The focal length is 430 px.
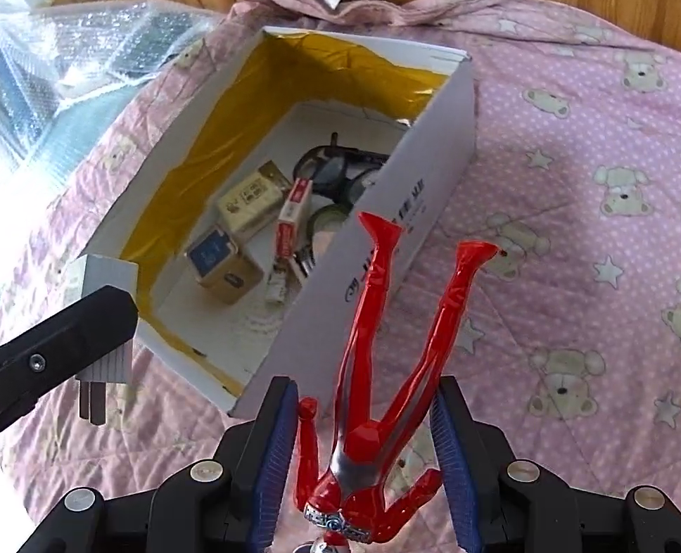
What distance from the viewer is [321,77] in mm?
423

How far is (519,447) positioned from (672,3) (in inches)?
18.30

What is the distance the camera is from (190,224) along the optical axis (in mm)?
432

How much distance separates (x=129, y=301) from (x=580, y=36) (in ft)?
1.606

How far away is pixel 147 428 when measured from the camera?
0.377m

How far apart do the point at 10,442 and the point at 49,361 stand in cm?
53.3

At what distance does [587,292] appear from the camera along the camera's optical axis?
0.307m

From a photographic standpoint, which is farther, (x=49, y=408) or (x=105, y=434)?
(x=49, y=408)

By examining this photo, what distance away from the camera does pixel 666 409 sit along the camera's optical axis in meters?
0.245

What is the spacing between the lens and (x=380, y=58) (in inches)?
13.90

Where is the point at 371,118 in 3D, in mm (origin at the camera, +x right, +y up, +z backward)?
(33, 172, -449)

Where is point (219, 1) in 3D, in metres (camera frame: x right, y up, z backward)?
(-0.222, 0.491, -0.644)

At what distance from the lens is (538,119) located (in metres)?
0.385

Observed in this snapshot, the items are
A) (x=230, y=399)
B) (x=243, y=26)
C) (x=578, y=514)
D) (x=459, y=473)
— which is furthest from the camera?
(x=243, y=26)

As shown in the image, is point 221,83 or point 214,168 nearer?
point 221,83

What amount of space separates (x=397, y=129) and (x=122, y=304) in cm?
37.4

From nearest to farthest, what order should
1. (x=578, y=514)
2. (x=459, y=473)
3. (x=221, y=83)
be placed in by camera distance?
(x=578, y=514) < (x=459, y=473) < (x=221, y=83)

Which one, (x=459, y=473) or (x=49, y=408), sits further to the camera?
(x=49, y=408)

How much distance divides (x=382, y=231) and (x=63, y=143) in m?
0.891

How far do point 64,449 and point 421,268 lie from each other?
17.44 inches

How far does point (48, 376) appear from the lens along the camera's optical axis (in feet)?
0.333

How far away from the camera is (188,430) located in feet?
1.191

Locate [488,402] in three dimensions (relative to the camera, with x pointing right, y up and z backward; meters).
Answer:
(0.108, -0.093, -0.297)
